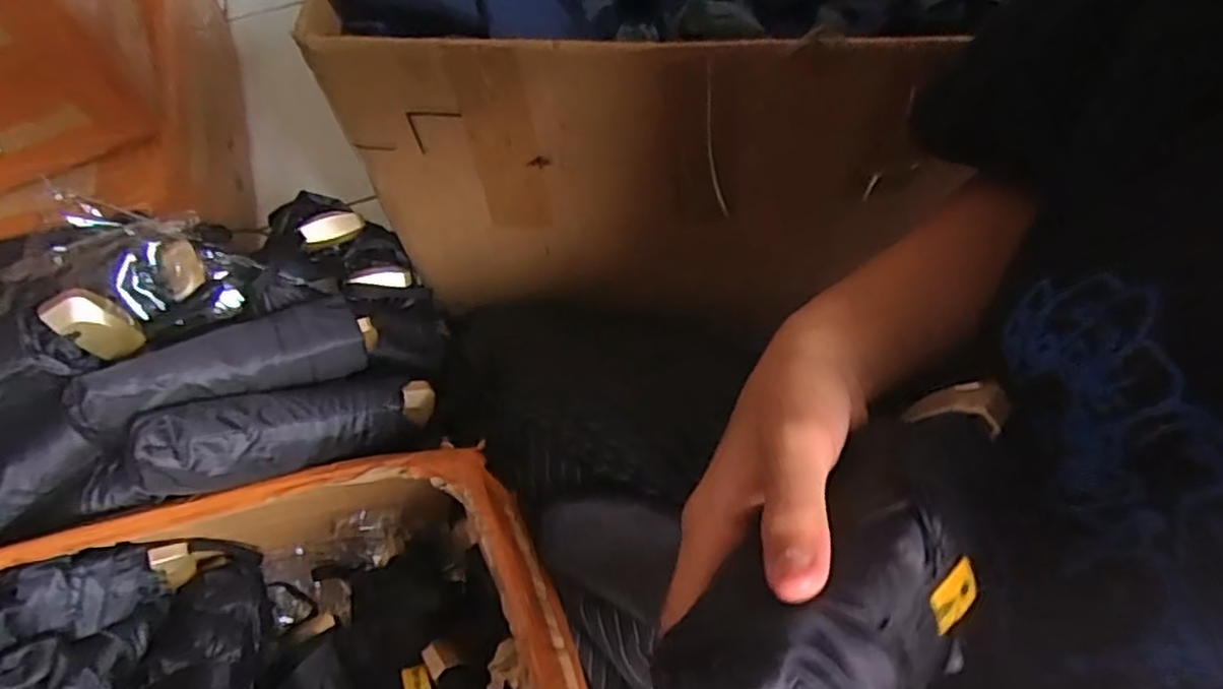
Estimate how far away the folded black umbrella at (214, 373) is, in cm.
43.4
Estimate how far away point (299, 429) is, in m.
0.41
